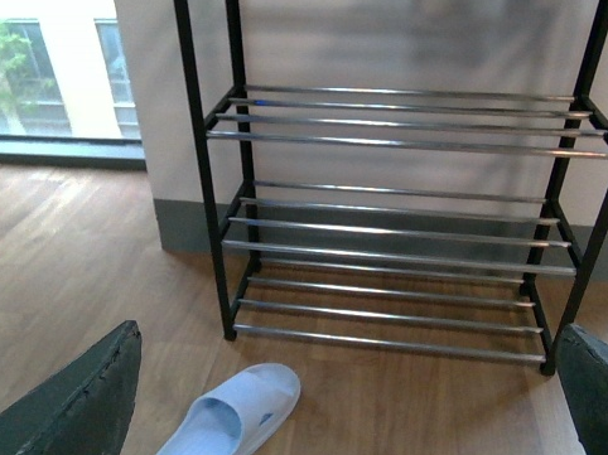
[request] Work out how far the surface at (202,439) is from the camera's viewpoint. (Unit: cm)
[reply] ~65 centimetres.
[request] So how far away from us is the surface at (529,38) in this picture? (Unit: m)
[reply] ~0.67 metres.
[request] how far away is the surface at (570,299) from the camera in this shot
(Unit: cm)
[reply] ~66 centimetres.
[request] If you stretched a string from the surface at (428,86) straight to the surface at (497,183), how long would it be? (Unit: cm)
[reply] ~21 centimetres.
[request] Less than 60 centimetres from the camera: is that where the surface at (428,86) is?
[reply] No.
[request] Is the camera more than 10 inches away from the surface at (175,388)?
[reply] Yes.
